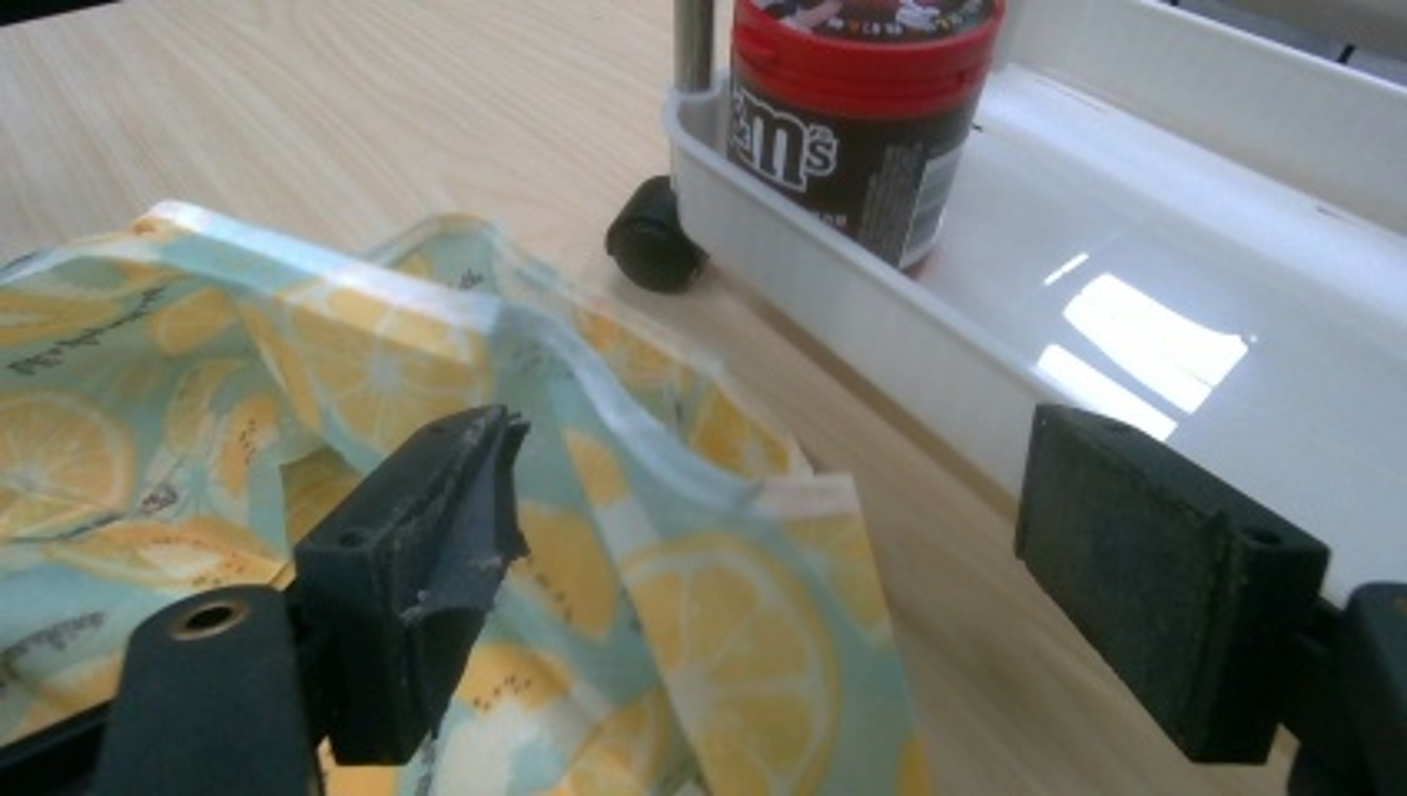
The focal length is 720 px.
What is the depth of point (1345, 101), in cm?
24.6
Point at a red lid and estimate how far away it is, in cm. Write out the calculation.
Pixel: (847, 77)
Endpoints: (735, 58), (990, 58)
Size in pixels = 990 - 735 = 255 px
True size ≈ 5.9 cm
Distance from the camera = focal length · true size / size in pixels = 720 · 5.9 / 255 = 16.7 cm
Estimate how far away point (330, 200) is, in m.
0.302
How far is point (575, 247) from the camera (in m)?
0.285
